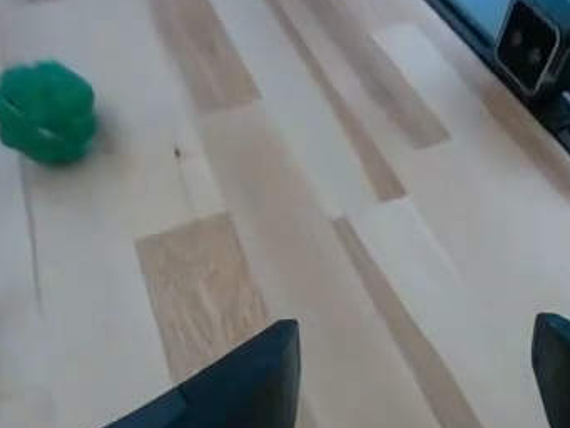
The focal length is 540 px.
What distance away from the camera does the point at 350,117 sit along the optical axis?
1.049 feet

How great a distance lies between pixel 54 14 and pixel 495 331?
13.96 inches

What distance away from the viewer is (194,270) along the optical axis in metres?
0.260

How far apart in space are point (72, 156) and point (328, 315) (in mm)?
159

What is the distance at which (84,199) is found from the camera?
29.2cm

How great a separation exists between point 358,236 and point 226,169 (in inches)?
3.24

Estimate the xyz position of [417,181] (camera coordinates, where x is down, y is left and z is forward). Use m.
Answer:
(-0.018, -0.071, 0.285)

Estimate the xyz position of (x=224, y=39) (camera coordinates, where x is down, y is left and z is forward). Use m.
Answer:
(-0.115, 0.038, 0.375)

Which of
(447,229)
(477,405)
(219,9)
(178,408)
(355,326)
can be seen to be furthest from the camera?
(219,9)

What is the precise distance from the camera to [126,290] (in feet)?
0.840

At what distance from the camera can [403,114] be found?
1.044 feet

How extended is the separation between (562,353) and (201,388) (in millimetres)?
59

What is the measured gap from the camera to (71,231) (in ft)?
0.917

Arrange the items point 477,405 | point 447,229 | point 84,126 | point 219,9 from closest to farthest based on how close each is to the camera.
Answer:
point 477,405 → point 447,229 → point 84,126 → point 219,9

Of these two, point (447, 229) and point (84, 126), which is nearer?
point (447, 229)

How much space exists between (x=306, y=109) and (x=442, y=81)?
89 millimetres

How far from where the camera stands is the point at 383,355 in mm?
225

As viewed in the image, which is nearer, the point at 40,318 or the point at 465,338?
the point at 465,338

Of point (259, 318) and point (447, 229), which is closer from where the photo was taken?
point (259, 318)

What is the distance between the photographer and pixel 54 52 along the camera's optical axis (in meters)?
0.372

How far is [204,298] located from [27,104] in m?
0.127

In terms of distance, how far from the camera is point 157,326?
0.797ft

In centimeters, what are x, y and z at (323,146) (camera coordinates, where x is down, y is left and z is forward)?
(-3.8, -2.3, 30.6)
